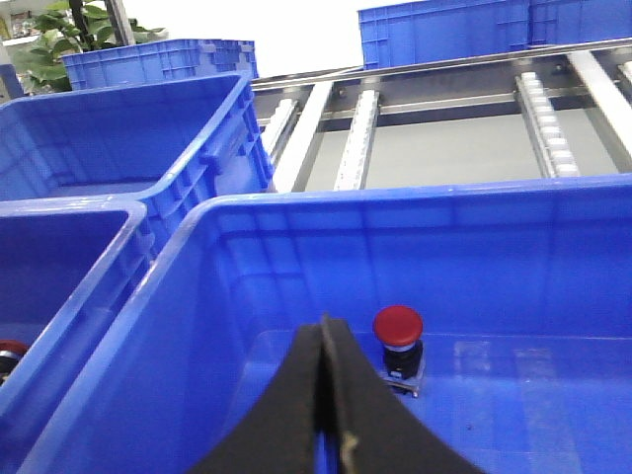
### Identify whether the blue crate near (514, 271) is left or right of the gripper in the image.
right

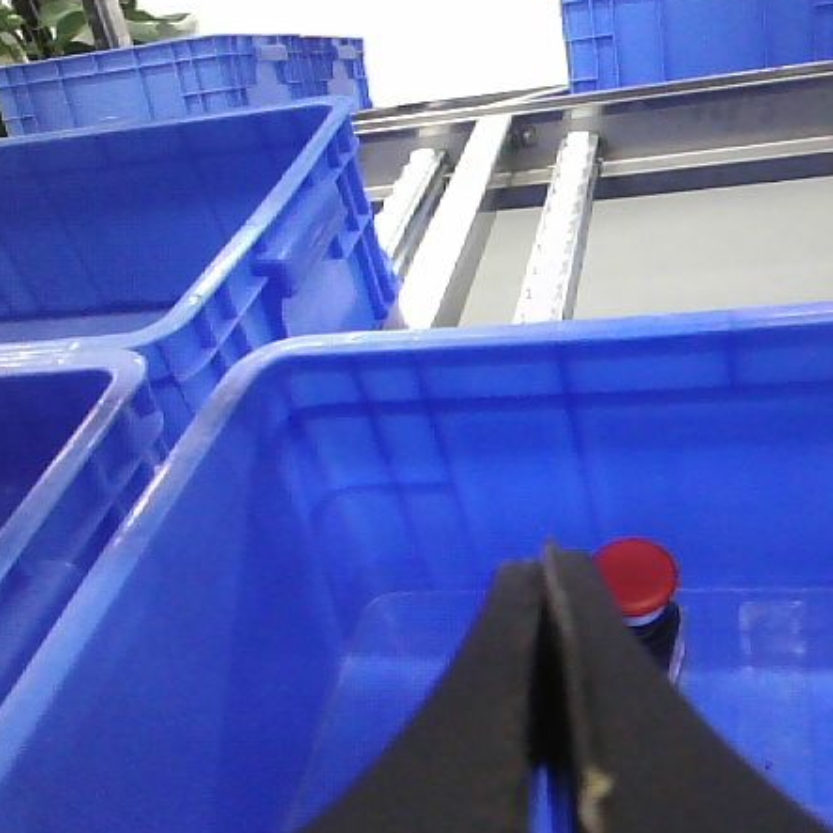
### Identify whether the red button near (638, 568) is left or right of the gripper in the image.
right

